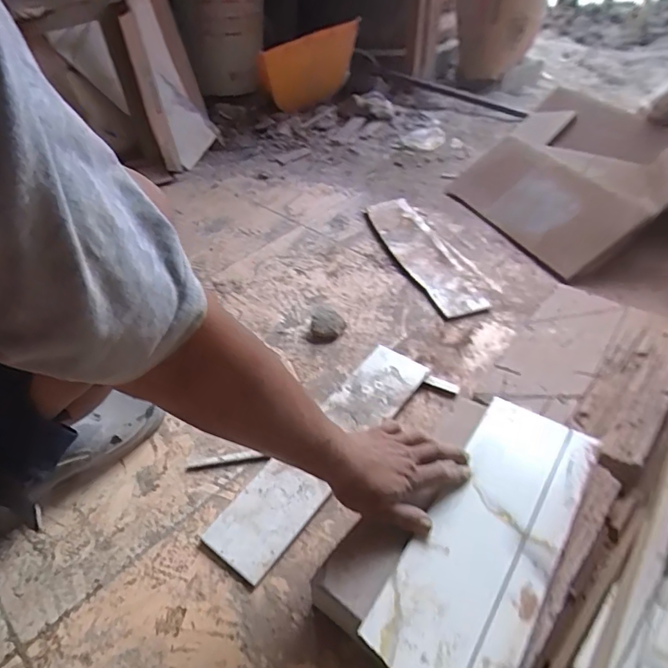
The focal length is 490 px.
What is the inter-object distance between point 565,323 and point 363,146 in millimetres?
828

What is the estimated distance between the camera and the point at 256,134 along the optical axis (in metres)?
1.46

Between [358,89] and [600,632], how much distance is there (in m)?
1.52

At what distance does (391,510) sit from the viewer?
488 mm

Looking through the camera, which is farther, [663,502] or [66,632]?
[663,502]

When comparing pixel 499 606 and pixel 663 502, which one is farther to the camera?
pixel 663 502

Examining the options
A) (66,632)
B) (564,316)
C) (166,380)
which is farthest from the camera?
(564,316)

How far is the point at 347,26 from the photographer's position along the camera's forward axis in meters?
1.33

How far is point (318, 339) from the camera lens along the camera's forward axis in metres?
0.83

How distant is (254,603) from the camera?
1.712 feet

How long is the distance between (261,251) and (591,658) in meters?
0.85

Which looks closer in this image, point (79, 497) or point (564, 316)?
point (79, 497)

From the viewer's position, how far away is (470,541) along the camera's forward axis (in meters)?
0.49

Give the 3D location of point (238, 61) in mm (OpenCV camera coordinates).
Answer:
(-294, -819, 1514)

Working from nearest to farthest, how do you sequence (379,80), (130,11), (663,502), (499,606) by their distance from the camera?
(499,606) < (663,502) < (130,11) < (379,80)

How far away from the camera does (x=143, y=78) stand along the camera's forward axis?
119.8cm

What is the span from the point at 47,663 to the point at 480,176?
1.17 meters

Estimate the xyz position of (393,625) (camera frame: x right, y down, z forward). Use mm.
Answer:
(53, 263, 433)

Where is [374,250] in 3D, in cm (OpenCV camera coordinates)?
(7.9, -16.8, 102.2)

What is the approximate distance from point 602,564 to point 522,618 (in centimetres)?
14.0

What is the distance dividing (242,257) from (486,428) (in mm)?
634

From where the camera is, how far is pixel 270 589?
532mm

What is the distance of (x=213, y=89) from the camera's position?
157.4 cm
